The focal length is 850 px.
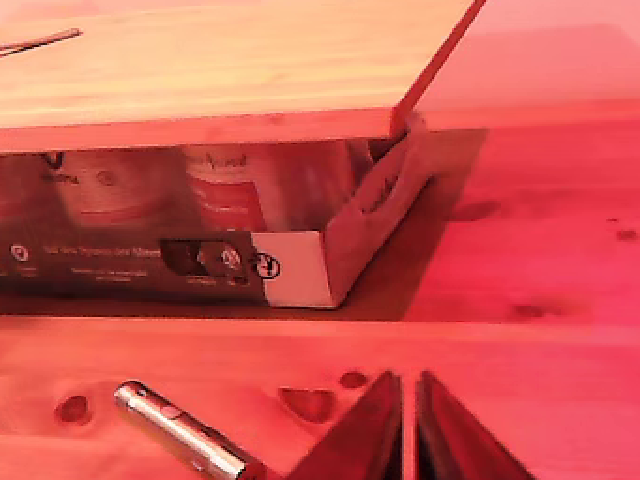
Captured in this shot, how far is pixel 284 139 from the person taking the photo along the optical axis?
445 millimetres

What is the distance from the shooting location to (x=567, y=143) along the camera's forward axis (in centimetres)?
69.8

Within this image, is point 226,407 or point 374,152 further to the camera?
point 374,152

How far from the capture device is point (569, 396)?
1.364 feet

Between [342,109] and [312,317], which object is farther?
[312,317]

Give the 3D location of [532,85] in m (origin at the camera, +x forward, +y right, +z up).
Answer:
(0.811, 0.205, 0.151)

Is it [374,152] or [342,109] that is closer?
[342,109]

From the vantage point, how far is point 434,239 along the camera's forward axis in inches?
23.27

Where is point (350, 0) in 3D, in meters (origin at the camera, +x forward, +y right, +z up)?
(0.690, 0.024, 0.195)

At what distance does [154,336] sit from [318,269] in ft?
0.372

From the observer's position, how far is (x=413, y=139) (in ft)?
2.133

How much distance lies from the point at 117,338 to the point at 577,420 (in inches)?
11.47

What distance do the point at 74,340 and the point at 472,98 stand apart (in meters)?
0.463

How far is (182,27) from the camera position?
0.695 metres

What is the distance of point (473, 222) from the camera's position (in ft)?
1.979

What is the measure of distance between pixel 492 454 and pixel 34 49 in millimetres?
684

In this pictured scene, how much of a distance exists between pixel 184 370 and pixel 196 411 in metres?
0.043

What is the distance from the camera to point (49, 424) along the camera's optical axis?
1.576 feet

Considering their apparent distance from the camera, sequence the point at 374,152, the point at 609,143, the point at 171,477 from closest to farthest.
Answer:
the point at 171,477
the point at 374,152
the point at 609,143

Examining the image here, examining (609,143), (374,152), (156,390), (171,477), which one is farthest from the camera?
(609,143)

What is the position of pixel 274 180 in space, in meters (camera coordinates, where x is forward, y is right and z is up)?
(0.506, -0.026, 0.035)

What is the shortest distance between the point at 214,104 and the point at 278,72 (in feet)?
0.198

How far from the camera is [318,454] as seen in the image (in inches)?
4.06
